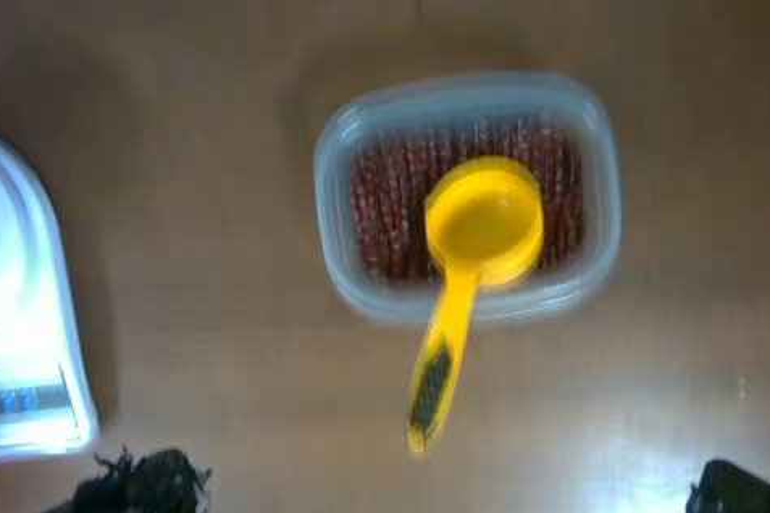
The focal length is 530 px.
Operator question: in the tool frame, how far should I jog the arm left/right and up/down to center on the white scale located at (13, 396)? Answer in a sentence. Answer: Move the gripper 29.6 centimeters left and 14.0 centimeters down.
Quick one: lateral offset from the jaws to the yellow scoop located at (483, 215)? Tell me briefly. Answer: Estimate: 1.8 centimeters right.
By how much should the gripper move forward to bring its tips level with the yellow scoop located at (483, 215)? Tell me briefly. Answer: The yellow scoop located at (483, 215): 21.8 centimeters.
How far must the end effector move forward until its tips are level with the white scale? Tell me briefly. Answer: Close to 21.5 centimeters.
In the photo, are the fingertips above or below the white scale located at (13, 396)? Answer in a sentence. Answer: In the photo, the fingertips are below the white scale located at (13, 396).
